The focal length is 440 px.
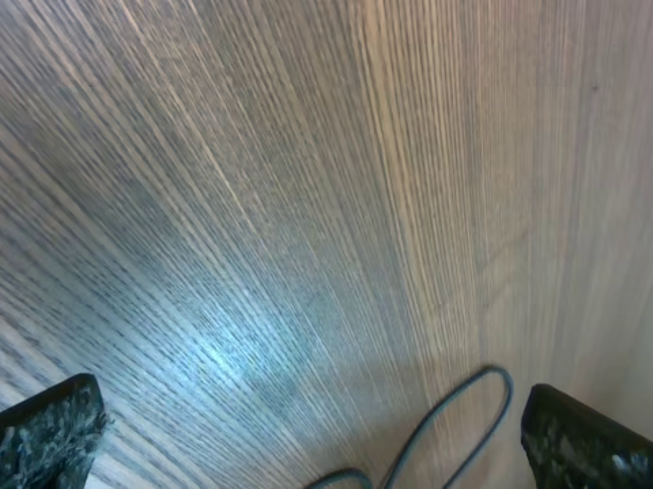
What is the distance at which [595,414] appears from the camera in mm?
76

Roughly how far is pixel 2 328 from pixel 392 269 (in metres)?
0.144

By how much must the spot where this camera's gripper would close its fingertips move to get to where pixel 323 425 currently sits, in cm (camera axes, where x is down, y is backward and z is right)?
(5.7, -12.4, 0.1)

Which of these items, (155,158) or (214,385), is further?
(214,385)

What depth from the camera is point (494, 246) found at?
252mm

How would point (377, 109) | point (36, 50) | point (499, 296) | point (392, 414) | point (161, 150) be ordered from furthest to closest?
point (499, 296)
point (392, 414)
point (377, 109)
point (161, 150)
point (36, 50)

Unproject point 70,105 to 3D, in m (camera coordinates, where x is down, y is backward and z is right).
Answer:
(-0.031, -0.098, -0.058)

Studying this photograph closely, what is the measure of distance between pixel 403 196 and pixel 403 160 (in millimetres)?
16

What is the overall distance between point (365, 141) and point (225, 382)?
0.336ft

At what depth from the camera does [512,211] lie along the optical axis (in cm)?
24.6

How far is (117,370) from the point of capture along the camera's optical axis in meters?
0.134

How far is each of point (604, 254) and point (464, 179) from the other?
25.5cm

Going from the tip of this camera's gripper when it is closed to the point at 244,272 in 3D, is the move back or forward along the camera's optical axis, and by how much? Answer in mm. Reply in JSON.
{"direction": "forward", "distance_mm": 53}

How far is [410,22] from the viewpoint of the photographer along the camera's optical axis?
0.484ft

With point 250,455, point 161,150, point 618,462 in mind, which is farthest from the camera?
point 250,455

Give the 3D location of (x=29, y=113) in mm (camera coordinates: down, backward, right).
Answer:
(-28, -94, -64)

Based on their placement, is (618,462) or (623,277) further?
(623,277)

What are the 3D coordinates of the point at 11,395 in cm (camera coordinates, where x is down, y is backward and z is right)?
(4.1, -11.7, -8.5)

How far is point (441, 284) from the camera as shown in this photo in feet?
0.763

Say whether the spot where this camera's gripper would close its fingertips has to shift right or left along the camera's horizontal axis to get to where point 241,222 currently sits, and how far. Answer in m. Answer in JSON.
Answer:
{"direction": "left", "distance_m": 0.024}

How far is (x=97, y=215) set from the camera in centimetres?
11.1

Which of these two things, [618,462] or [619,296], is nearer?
[618,462]

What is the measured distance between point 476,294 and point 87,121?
0.739 ft

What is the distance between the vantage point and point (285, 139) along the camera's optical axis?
13.6cm

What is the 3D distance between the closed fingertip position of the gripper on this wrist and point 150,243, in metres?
0.065

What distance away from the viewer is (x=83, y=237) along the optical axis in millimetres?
111

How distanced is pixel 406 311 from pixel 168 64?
160mm
